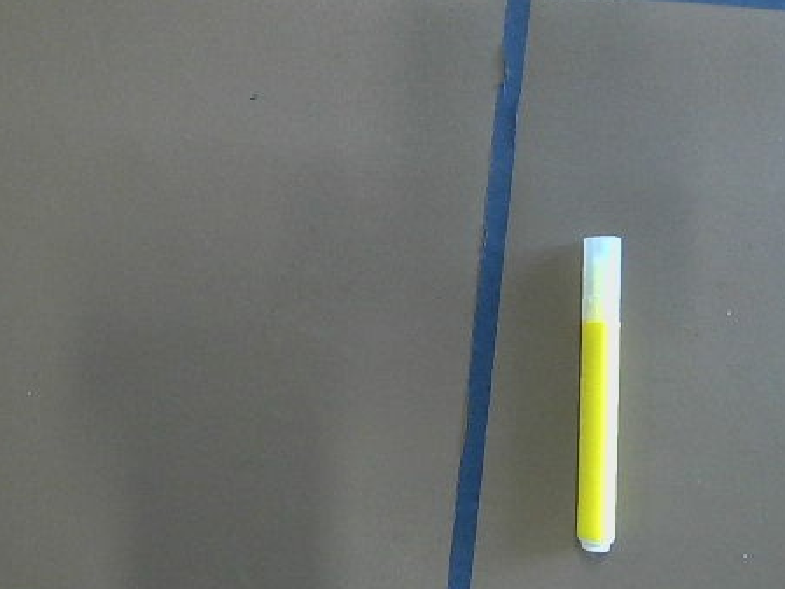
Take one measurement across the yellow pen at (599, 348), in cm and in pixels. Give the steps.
Physical size ~ 13.2 cm
Edge pixels: (595, 551), (602, 236)
Apparent size = sqrt((602 - 595)**2 + (551 - 236)**2) = 315 px
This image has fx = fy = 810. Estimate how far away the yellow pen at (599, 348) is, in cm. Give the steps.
Distance from the camera = focal length * physical size / apparent size = 810 * 13.2 / 315 = 33.9 cm
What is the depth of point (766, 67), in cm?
34.1
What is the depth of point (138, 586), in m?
0.359
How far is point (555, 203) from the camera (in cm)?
34.6
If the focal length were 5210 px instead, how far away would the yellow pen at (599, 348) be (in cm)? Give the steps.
Distance from the camera = focal length * physical size / apparent size = 5210 * 13.2 / 315 = 218.3 cm
